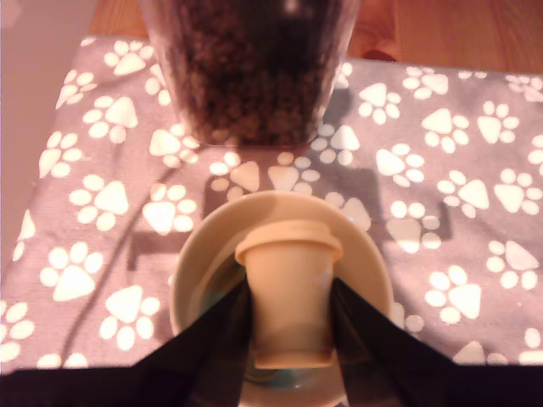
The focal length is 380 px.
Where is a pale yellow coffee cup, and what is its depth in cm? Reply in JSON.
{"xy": [287, 256], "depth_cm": 11.5}
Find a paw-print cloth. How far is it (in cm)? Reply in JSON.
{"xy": [427, 154], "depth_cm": 25.5}
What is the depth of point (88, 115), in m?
0.245
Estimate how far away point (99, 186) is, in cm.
23.1
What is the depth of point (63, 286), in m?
0.210
